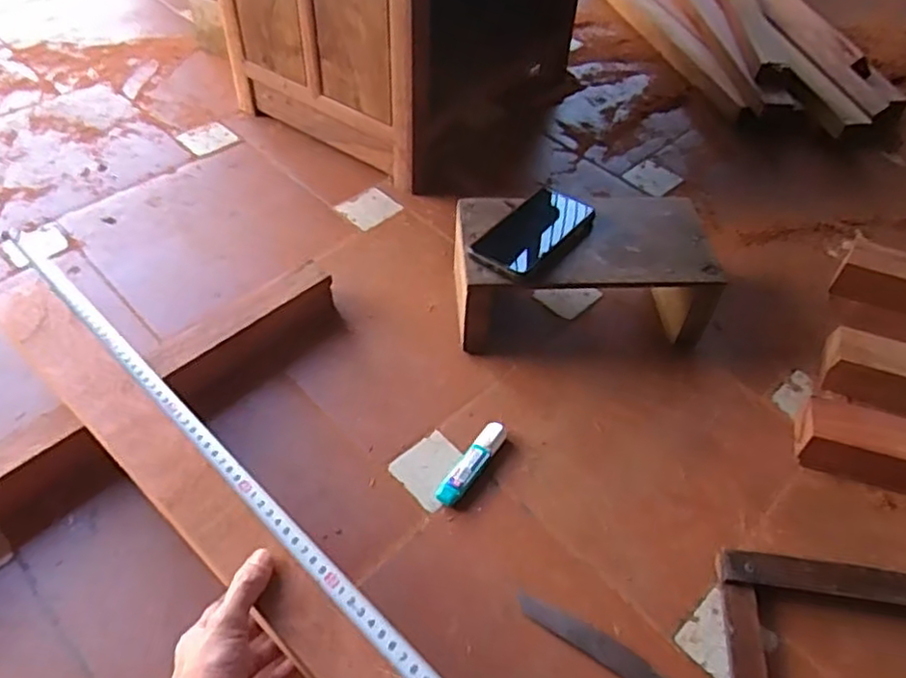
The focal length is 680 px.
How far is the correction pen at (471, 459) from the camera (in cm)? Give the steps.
Edges: (502, 423), (440, 504)
Real size across the view: about 10.7 cm
Apparent size = sqrt((502 - 440)^2 + (504 - 423)^2) = 102 px
Distance from the camera = focal length * real size / apparent size = 680 * 10.7 / 102 = 71.3 cm
